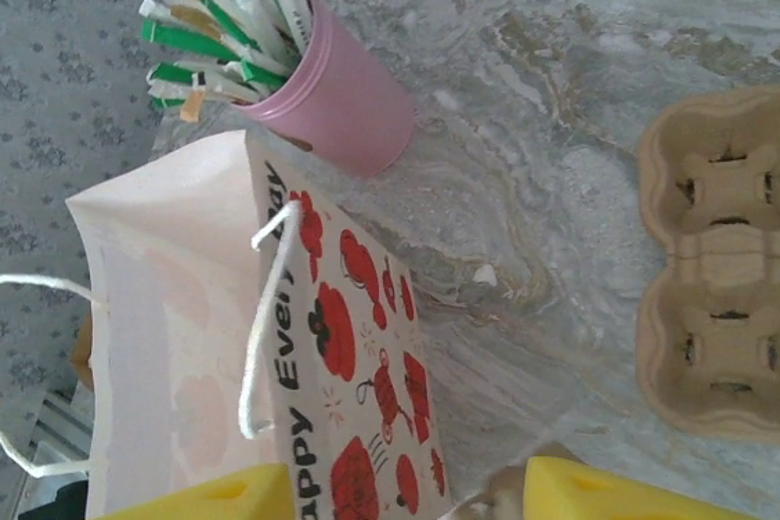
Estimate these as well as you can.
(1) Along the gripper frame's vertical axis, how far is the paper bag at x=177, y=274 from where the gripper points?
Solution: 4.5 centimeters down
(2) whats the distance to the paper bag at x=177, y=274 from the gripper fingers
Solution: 22.5 centimeters
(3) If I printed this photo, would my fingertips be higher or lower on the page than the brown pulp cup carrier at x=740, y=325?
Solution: lower
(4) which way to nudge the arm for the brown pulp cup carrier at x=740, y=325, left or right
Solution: right
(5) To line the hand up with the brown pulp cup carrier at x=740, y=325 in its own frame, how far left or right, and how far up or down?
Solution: 21.6 centimeters to the right / 10.0 centimeters down
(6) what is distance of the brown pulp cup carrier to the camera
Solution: 34.2 centimeters
